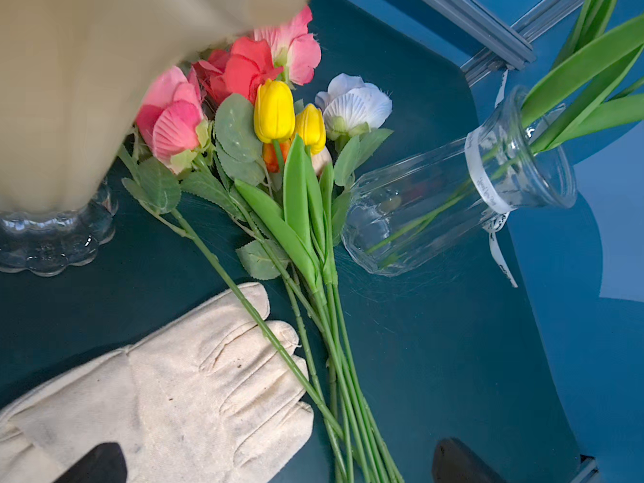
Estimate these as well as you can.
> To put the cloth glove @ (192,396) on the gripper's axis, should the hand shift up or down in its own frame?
Move down.
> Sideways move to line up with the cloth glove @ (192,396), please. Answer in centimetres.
6 centimetres left, roughly.
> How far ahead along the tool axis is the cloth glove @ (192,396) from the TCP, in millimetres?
That'd be 102 millimetres.
